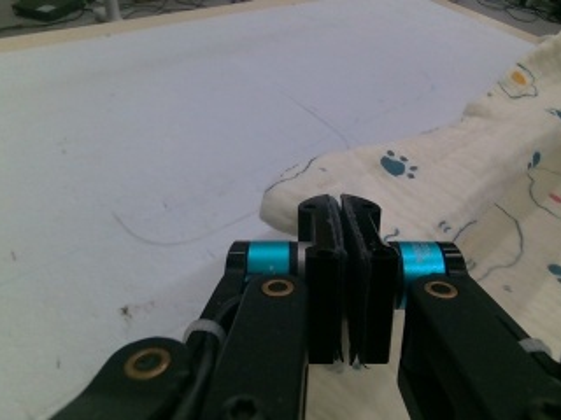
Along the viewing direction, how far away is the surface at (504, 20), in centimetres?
255.0 centimetres
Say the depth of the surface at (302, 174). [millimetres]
137 millimetres
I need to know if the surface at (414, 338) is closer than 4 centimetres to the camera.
no
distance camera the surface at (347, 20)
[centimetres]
40.5 centimetres
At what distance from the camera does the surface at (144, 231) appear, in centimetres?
18.2 centimetres
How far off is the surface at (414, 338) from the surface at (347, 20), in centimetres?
40.9 centimetres
